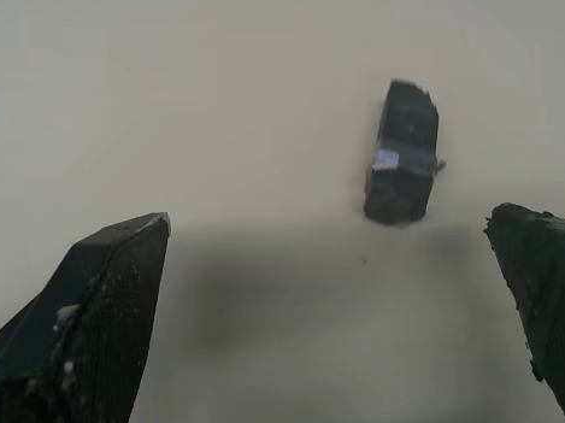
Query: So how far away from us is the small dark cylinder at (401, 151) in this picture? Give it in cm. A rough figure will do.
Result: Depth: 12 centimeters.
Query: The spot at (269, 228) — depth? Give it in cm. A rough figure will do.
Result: The depth is 13 centimeters.
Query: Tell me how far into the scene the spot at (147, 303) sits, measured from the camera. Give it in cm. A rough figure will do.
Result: The depth is 9 centimeters.
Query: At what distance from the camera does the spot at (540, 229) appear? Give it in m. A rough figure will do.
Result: Its depth is about 0.08 meters.
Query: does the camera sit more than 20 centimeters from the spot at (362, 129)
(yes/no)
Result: No.
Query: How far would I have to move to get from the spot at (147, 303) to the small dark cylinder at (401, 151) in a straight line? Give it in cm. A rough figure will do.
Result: About 7 centimeters apart.
